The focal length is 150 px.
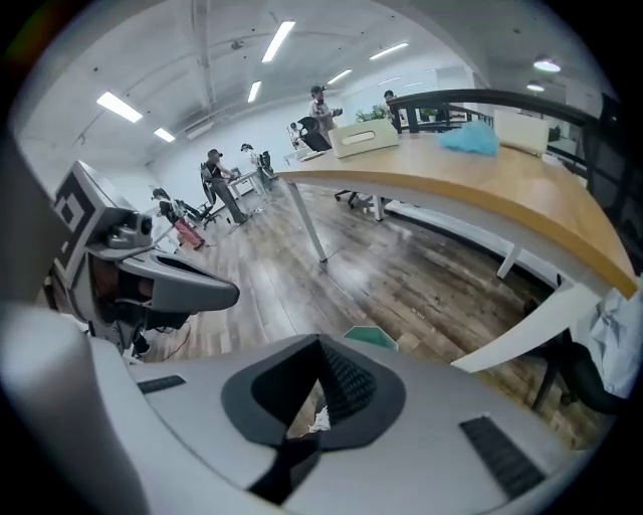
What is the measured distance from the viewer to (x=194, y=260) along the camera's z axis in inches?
95.04

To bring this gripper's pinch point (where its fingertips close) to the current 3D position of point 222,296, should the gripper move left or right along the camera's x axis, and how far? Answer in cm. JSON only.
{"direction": "left", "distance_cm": 7.7}

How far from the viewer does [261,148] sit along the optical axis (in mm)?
4419

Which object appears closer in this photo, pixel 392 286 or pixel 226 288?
pixel 226 288

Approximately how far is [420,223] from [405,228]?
13.9 centimetres

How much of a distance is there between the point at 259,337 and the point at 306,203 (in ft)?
6.340

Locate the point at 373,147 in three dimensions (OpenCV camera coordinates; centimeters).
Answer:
(19.0, -38.7, 45.9)

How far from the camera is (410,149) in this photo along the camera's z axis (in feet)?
1.176

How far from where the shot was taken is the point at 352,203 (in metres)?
1.653

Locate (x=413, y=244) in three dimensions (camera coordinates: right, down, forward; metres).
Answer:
(0.681, -0.079, 1.006)

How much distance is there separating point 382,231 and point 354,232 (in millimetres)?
250

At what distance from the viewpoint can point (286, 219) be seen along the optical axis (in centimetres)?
207.7

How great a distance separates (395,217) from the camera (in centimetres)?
130.1

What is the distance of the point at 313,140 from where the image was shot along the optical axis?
50.58 inches

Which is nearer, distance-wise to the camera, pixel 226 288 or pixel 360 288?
pixel 226 288

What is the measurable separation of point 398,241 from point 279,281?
984 millimetres

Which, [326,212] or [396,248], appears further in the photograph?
[326,212]

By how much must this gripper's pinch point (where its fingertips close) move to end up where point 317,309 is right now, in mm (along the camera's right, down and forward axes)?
(-6, 279, 805)

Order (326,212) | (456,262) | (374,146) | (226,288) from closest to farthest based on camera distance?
(226,288), (374,146), (456,262), (326,212)

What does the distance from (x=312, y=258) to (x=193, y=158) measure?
562.0 cm

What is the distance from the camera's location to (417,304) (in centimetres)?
71.3

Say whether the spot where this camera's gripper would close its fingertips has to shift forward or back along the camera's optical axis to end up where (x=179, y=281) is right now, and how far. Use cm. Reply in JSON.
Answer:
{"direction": "back", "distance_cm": 2.0}

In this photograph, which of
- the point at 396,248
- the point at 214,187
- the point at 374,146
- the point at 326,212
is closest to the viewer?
the point at 374,146

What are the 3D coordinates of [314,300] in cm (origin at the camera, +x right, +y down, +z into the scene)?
(-3.3, 29.0, 96.6)

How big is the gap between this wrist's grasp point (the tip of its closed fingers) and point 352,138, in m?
0.581

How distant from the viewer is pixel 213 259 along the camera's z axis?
2.064 m

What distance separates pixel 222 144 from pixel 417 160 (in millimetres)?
5995
